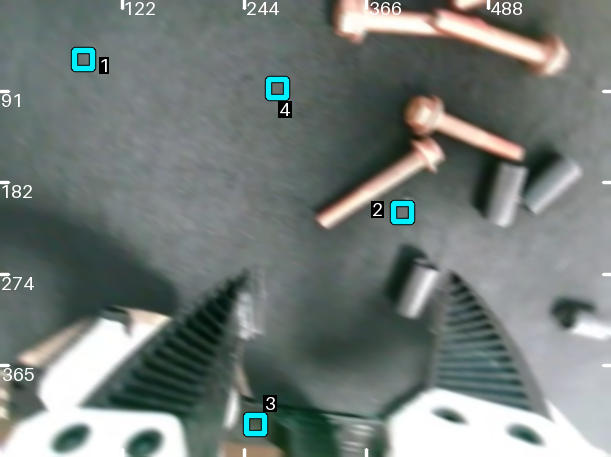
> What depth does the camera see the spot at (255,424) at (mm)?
288 millimetres
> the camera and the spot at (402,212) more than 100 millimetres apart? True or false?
True
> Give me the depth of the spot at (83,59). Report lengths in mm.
205 millimetres
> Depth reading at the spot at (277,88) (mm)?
215 millimetres
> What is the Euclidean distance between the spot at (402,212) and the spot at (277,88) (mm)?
94 millimetres
